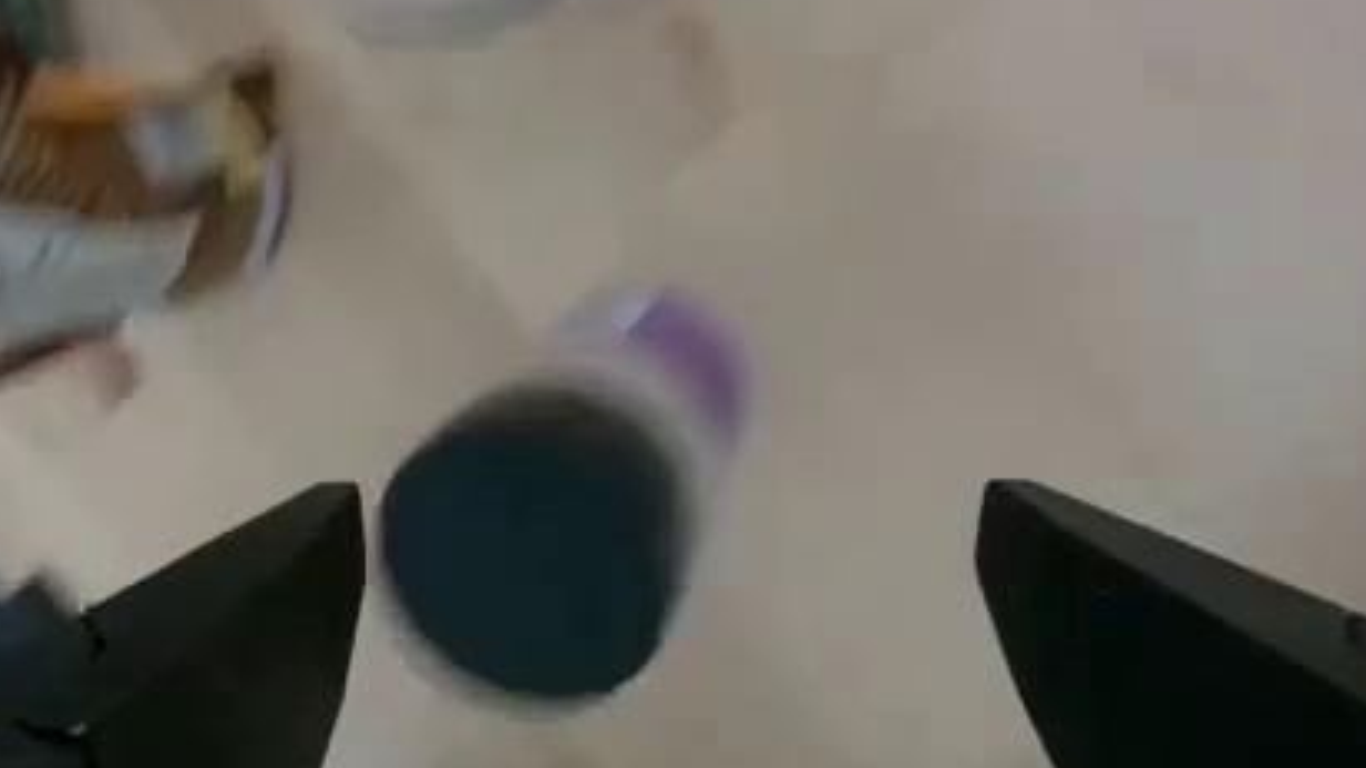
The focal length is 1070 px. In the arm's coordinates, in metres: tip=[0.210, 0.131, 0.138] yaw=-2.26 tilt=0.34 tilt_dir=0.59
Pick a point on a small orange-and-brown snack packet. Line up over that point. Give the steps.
Small orange-and-brown snack packet: pixel (41, 234)
Spot straight below the gripper: (812, 271)
Gap right in the picture ≈ -0.125 m
Gap up in the picture ≈ 0.015 m
Picture right, in the arm's axes = (cos(yaw), sin(yaw)) = (cos(-2.26), sin(-2.26)) = (-0.636, -0.772)
Picture up, in the arm's axes = (-sin(yaw), cos(yaw)) = (0.772, -0.636)
Move = gap right * picture right + gap up * picture up = -0.125 * (-0.636, -0.772) + 0.015 * (0.772, -0.636) = (0.091, 0.087) m
New position = tip + move = (0.210, 0.131) + (0.091, 0.087) = (0.301, 0.218) m
Length of the move = sqrt(0.091^2 + 0.087^2) = 0.126 m
Lined up before moving (within 0.02 m)? 0.126 >= 0.02, so no
